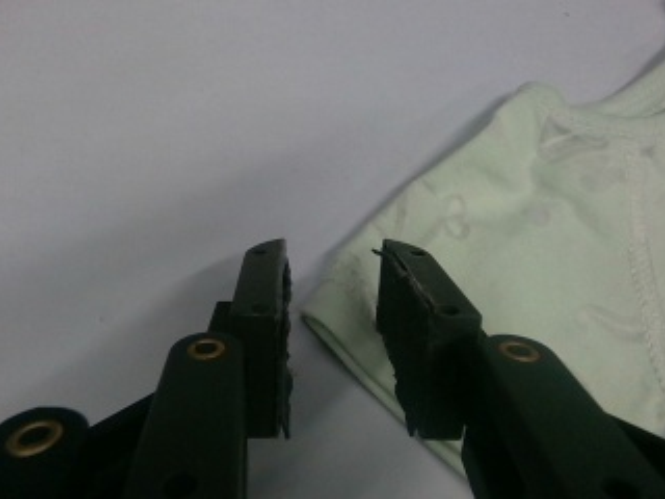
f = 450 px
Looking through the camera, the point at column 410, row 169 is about 141 mm away.
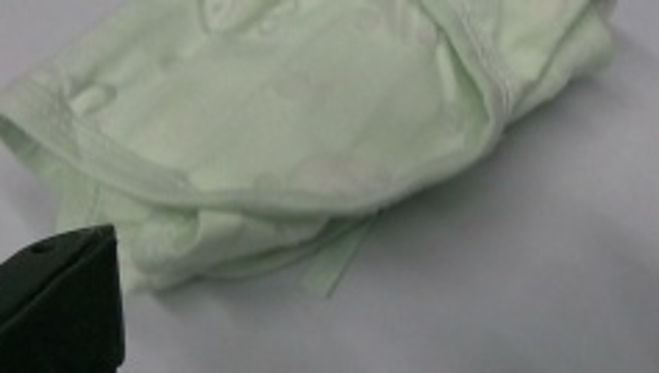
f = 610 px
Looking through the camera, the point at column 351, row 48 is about 149 mm away.
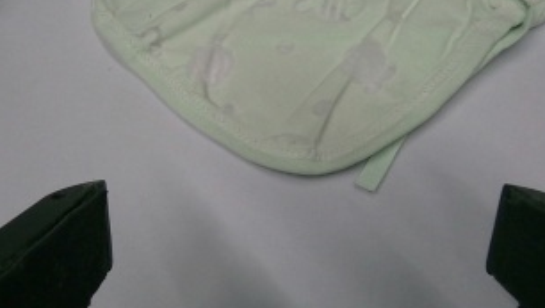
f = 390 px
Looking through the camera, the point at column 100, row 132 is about 163 mm away.
